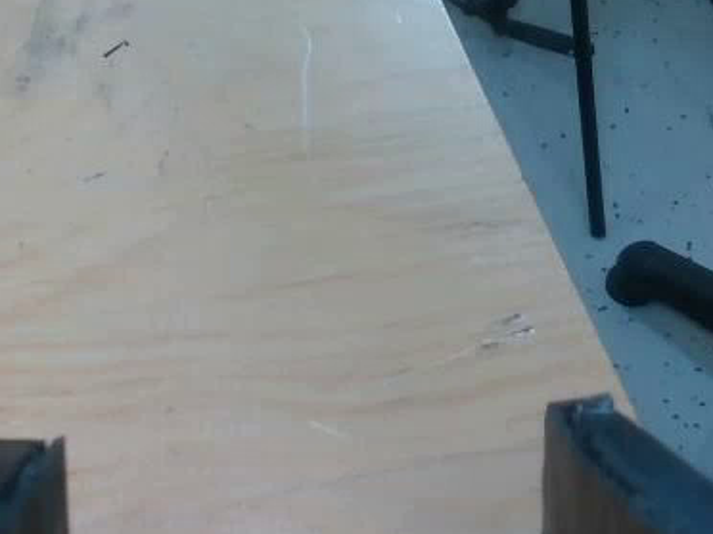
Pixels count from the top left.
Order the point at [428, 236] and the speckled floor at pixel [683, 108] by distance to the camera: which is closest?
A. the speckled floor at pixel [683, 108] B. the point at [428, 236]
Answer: B
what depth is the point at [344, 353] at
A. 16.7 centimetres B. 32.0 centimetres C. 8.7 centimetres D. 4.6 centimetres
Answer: B
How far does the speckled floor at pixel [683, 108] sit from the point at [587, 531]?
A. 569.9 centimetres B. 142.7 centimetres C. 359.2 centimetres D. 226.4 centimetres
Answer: B
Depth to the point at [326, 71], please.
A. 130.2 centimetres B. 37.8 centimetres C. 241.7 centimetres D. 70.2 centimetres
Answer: B
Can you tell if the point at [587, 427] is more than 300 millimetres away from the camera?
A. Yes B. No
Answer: B
